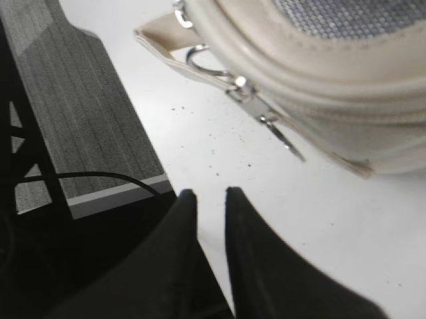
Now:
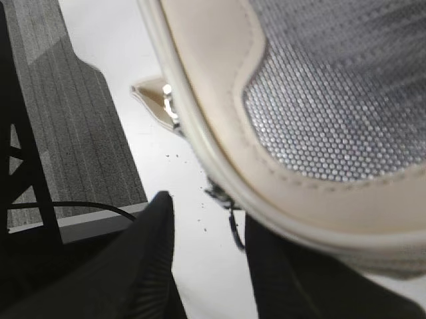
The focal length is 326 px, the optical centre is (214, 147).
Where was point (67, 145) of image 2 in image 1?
[66, 133]
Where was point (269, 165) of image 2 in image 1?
[296, 38]
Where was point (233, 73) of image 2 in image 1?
out of view
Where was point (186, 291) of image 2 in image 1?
[206, 236]
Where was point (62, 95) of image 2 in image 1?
[55, 83]
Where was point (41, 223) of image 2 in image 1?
[50, 201]
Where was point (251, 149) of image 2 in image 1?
[276, 27]
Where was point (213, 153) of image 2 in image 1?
[236, 39]
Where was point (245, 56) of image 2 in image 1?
out of view
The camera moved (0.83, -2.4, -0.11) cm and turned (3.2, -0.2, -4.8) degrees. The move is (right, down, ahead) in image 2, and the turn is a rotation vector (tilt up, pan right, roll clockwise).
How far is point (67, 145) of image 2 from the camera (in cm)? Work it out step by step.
Same point in image 1: (66, 133)
Lens distortion: small
Corrected for the turn = (66, 133) rotated by (-3.2, 0.2, 4.8) degrees = (69, 139)
Disparity in y = 139 - 145 = -6 px, too small to triangulate
Depth ≈ 126.6 cm
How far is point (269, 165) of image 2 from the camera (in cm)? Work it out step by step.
Same point in image 1: (296, 38)
Lens distortion: small
Corrected for the turn = (296, 38) rotated by (-3.2, 0.2, 4.8) degrees = (304, 65)
Disparity in y = 65 - 165 = -100 px
Pixels from centre = 65 - 147 = -82 px
Depth = (focal length · move down - pixels from centre · move ahead) / disparity = (326 · (-2.4) - (-82) · (-0.11)) / (-100) = (-782.4 - 9.02) / (-100) = -791.42 / (-100) = 7.9 cm
